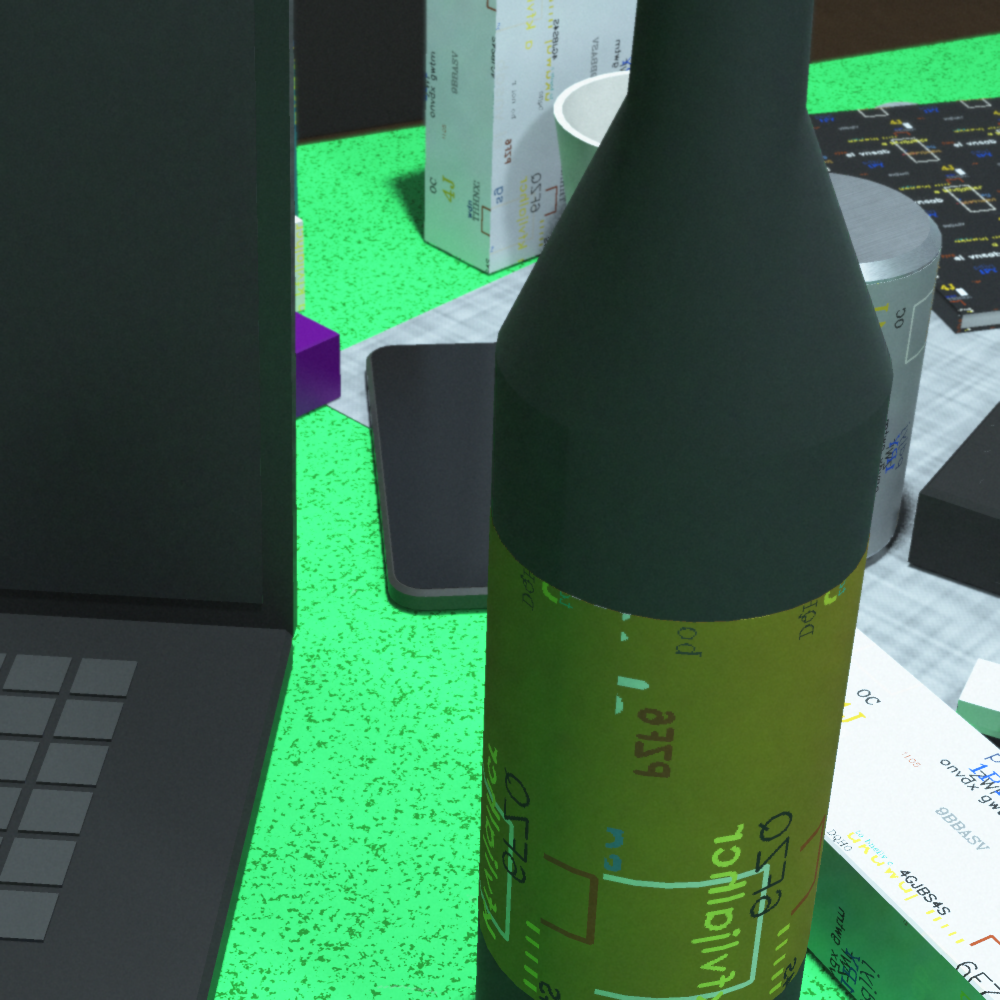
distance camera to pixel (865, 931) ... 0.495 meters
pixel (406, 122) or pixel (32, 709) farther away ... Pixel (406, 122)
farther target (pixel (942, 135), pixel (657, 691)) ... Pixel (942, 135)
estimated depth of pixel (461, 163) ... 0.819 meters
range to pixel (907, 676) ... 0.555 meters
